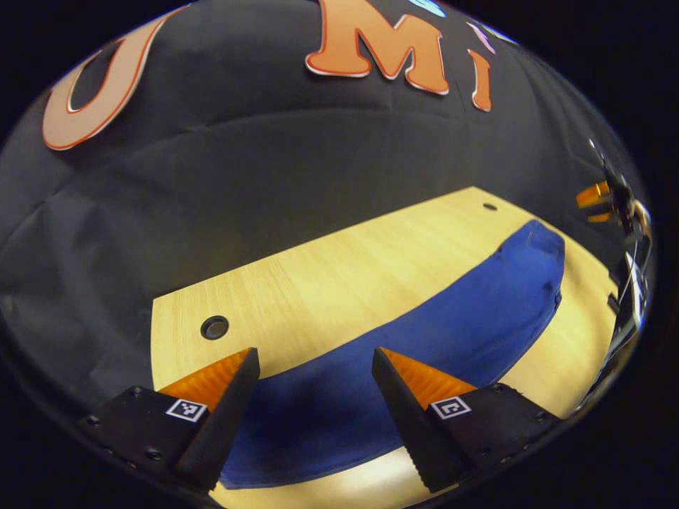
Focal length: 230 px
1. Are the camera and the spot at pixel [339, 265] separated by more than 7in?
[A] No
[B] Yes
B
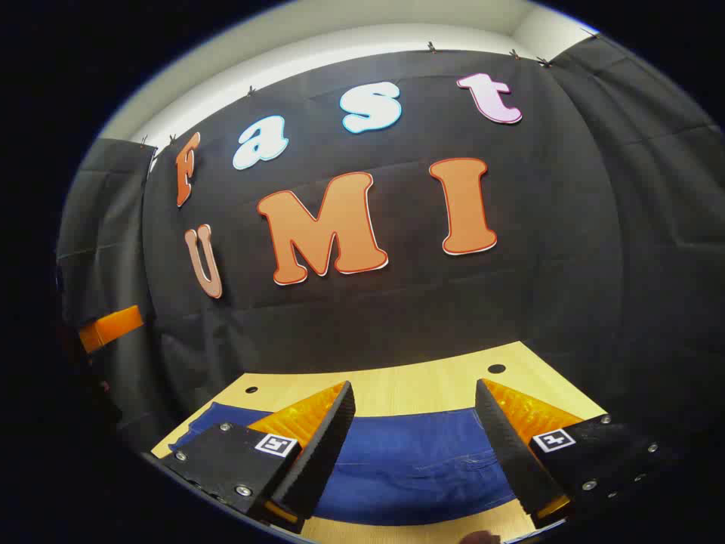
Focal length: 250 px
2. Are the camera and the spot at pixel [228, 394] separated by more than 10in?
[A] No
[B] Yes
B
